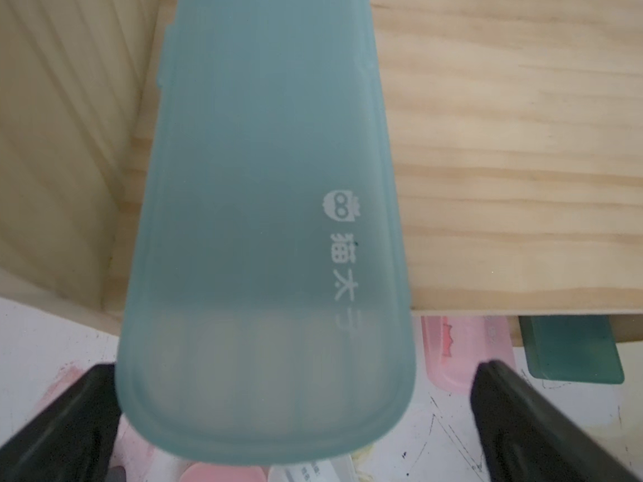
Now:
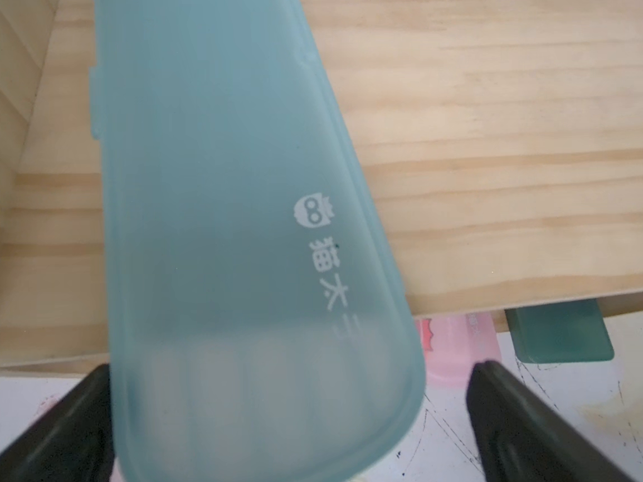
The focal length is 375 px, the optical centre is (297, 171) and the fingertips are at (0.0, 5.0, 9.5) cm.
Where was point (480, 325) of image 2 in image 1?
[497, 336]
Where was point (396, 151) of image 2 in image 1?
[479, 157]
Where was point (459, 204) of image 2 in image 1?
[536, 212]
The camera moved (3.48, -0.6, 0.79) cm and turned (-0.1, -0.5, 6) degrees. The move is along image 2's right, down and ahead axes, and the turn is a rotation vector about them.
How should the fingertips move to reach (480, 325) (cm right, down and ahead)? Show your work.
In image 1: (497, 336)
Lens distortion: small
Without the rotation = (497, 336) rotated by (0.1, 0.5, -6) degrees = (517, 314)
Parallax in x = 517 − 480 = 37 px
Pixels from centre = 517 − 297 = 220 px
Depth = (focal length × move right − pixels from centre × move ahead) / parallax = (375 × 3.48 − 220 × 0.79) / 37 = (1305 − 173.8) / 37 = 1131.2 / 37 = 30.6 cm
Right of the camera ≈ 14.9 cm
Down from the camera ≈ 11.7 cm
Offset = (right, down, depth) − fingertips = (14.9, 11.7, 30.6) − (0.0, 5.0, 9.5) = (14.9, 6.7, 21.1) cm
Between the fingers? no
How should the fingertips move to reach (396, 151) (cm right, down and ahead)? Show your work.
In image 1: (479, 157)
Lens distortion: small
Without the rotation = (479, 157) rotated by (0.1, 0.5, -6) degrees = (481, 137)
Parallax in x = 481 − 396 = 85 px
Pixels from centre = 481 − 297 = 184 px
Depth = (focal length × move right − pixels from centre × move ahead) / parallax = (375 × 3.48 − 184 × 0.79) / 85 = (1305 − 145.36) / 85 = 1159.64 / 85 = 13.6 cm
Right of the camera = (x − centre x) × depth / focal length = (396 − 297) × 13.6 / 375 = 3.6 cm
Down from the camera = (y − centre y) × depth / focal length = (151 − 171) × 13.6 / 375 = -0.7 cm
Offset = (right, down, depth) − fingertips = (3.6, -0.7, 13.6) − (0.0, 5.0, 9.5) = (3.6, -5.7, 4.1) cm
Between the fingers? no
